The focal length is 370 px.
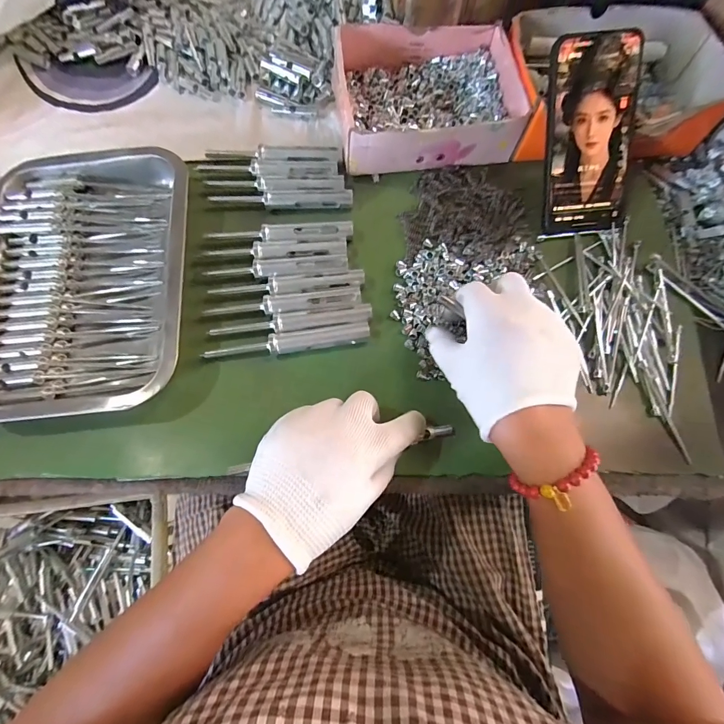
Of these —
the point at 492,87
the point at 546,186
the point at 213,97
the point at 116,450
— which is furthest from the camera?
the point at 213,97

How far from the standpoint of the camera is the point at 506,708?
0.189 metres

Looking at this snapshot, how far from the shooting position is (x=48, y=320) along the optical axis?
327 mm

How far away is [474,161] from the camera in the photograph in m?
0.382

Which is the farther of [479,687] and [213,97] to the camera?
[213,97]

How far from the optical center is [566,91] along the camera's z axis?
1.054 ft

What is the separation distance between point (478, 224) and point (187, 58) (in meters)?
0.400

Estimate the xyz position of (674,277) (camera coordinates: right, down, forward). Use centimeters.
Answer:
(28.9, -7.8, 34.1)

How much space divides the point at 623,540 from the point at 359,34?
0.496 metres

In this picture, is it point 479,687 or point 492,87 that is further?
point 492,87

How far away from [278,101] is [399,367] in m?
0.332

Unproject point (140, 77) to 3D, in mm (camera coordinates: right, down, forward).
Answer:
(-263, -338, 437)

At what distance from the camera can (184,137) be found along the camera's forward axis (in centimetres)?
40.0

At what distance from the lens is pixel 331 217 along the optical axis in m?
0.376

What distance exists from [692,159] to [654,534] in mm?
506

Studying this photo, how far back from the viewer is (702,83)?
0.371 meters

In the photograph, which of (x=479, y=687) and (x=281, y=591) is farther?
(x=281, y=591)

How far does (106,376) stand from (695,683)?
1.579 feet

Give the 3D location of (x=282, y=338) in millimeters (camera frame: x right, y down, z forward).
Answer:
(-69, -20, 322)

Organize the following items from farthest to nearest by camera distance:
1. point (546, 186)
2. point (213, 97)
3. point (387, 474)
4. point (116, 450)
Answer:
point (213, 97)
point (546, 186)
point (116, 450)
point (387, 474)

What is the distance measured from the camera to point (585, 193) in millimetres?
349

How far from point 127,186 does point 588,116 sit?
1.445 feet

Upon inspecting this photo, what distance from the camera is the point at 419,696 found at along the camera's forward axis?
7.34 inches
